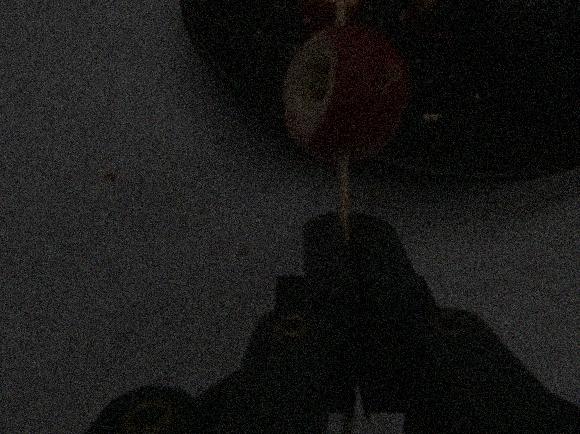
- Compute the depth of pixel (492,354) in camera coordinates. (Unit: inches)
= 2.4
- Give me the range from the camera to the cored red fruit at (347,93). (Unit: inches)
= 3.6
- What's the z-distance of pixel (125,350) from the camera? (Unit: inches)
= 5.1
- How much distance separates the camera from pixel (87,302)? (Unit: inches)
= 5.3
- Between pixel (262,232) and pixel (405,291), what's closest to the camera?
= pixel (405,291)
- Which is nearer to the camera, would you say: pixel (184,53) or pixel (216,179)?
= pixel (216,179)
